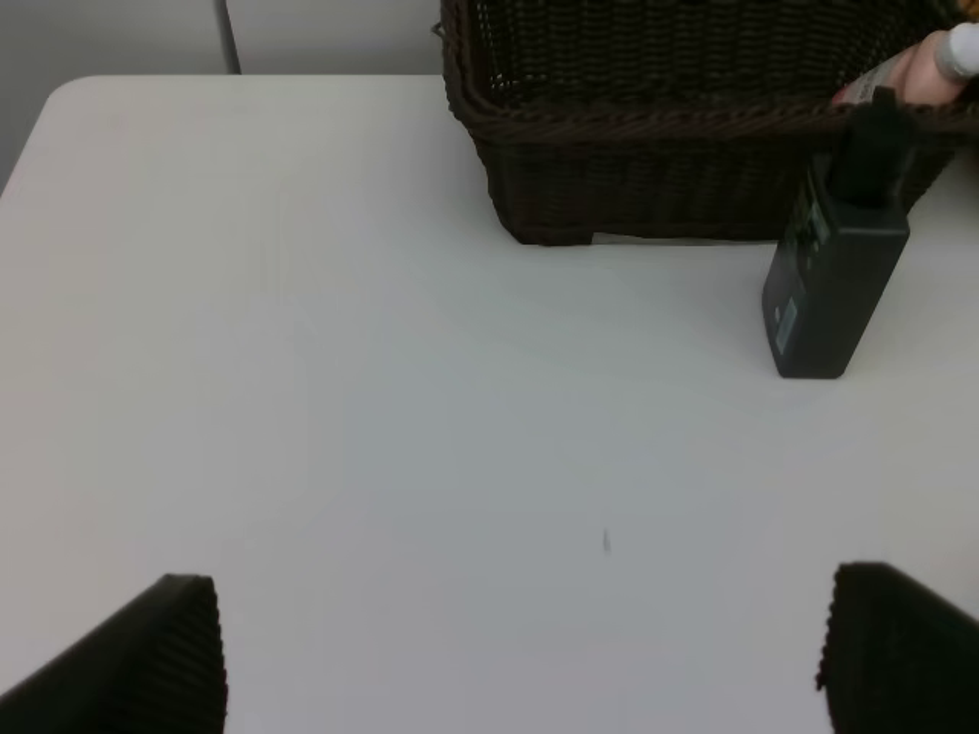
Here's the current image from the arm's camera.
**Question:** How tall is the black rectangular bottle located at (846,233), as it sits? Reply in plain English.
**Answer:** I'd say 139mm.

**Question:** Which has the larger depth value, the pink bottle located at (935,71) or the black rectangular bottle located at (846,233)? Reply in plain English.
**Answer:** The pink bottle is farther.

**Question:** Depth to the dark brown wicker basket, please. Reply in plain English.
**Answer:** Roughly 456mm.

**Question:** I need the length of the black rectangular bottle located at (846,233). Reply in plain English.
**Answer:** Somewhere around 143mm.

